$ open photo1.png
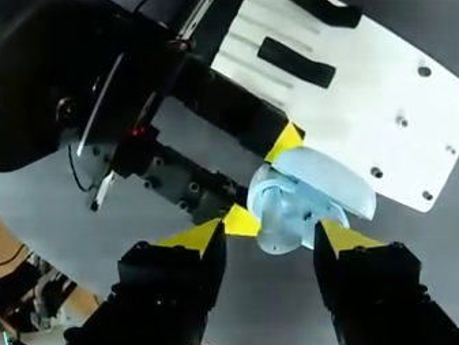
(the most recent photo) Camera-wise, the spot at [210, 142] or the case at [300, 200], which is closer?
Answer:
The case at [300, 200].
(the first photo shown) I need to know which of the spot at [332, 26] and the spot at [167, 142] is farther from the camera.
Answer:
The spot at [167, 142].
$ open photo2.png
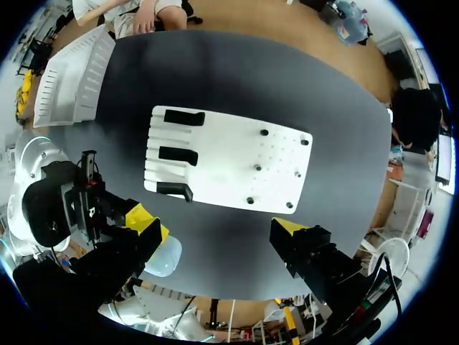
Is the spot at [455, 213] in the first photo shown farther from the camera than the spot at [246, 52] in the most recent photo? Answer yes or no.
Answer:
Yes.
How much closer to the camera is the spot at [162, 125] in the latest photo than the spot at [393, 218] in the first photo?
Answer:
2.2 in.
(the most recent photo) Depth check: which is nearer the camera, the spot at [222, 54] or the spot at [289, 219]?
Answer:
The spot at [222, 54].
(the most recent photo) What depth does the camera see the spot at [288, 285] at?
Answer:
12.6 in.
